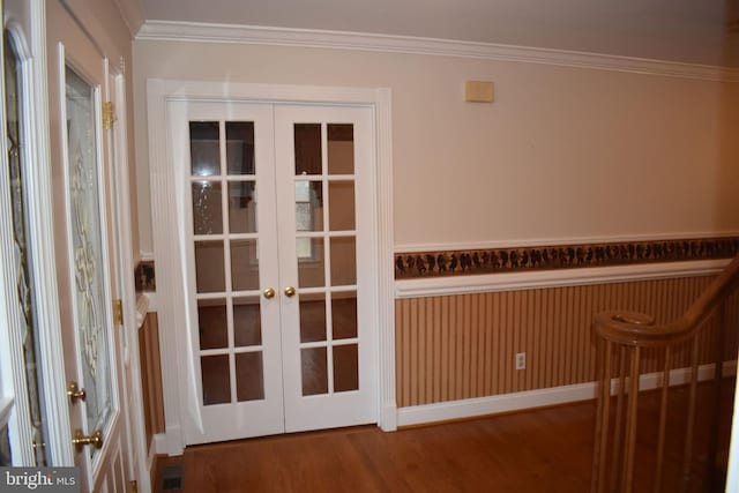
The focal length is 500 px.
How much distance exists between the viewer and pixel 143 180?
2.77m

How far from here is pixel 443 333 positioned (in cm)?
328

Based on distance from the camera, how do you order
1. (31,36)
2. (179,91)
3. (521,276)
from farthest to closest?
(521,276)
(179,91)
(31,36)

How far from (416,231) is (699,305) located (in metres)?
1.67

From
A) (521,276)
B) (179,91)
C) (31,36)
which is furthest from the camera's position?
(521,276)

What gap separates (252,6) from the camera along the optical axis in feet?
8.18

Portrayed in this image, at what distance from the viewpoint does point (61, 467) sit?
47.0 inches

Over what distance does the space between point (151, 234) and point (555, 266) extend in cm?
262

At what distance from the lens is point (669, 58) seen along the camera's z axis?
11.5 feet

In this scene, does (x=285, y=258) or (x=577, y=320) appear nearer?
(x=285, y=258)

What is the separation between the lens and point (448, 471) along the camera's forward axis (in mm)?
2764

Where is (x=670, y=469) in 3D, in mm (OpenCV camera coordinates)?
(1639, 1214, 2736)

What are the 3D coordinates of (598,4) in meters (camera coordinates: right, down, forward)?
(1.16, -1.22, 2.54)

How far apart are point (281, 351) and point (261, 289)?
0.41 m

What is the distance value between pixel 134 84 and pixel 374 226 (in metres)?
1.56

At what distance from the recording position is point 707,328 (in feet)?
13.3

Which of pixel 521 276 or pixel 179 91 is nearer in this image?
pixel 179 91

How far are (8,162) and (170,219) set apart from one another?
1.84 metres

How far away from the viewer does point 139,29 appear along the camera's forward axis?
2.65 metres

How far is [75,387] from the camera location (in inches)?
53.4

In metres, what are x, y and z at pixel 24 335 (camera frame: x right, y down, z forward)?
(-0.75, 0.19, 1.10)

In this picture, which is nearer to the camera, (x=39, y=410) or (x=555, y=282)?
(x=39, y=410)

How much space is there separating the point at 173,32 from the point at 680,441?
3.76 metres
